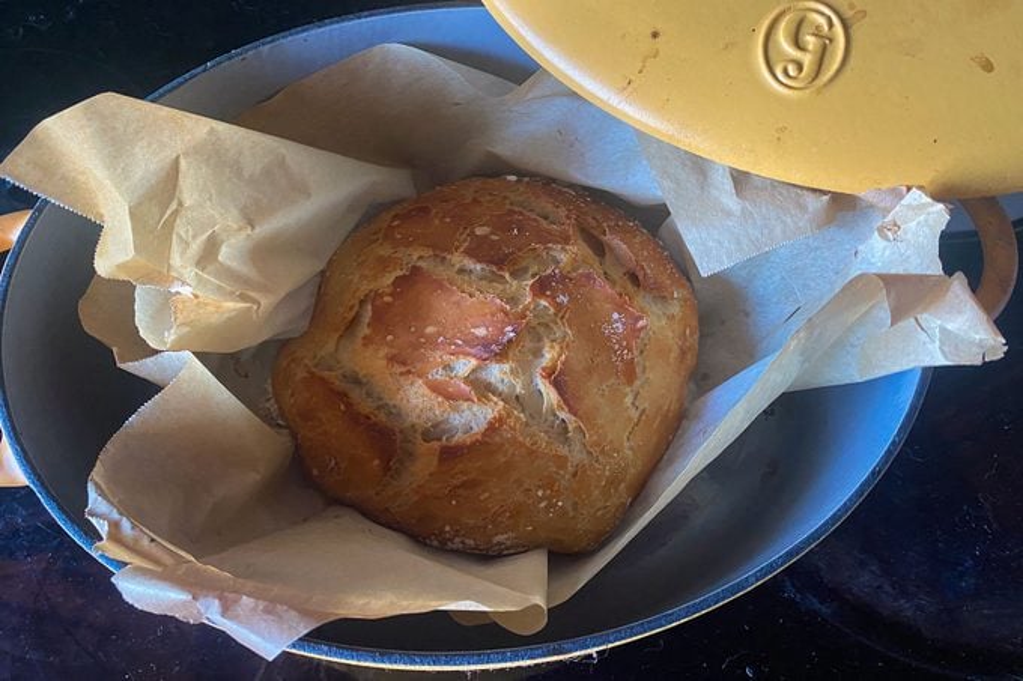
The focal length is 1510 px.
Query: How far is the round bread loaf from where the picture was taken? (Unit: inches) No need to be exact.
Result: About 26 in
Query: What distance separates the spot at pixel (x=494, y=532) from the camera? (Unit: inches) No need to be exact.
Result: About 26 in
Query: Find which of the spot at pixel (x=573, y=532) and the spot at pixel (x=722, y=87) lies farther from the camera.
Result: The spot at pixel (x=573, y=532)
